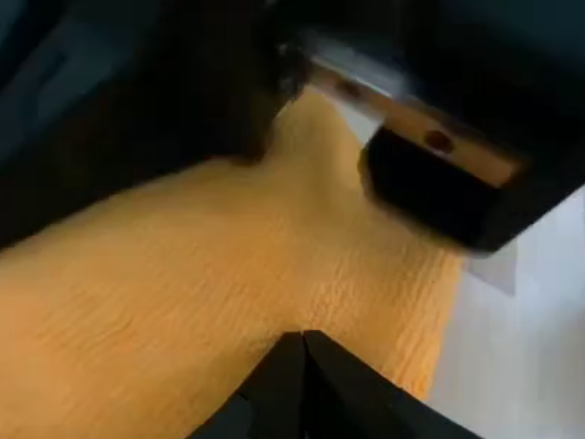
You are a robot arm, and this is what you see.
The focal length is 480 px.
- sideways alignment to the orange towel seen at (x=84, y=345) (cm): left by 4.3
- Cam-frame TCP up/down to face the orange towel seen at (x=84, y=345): up
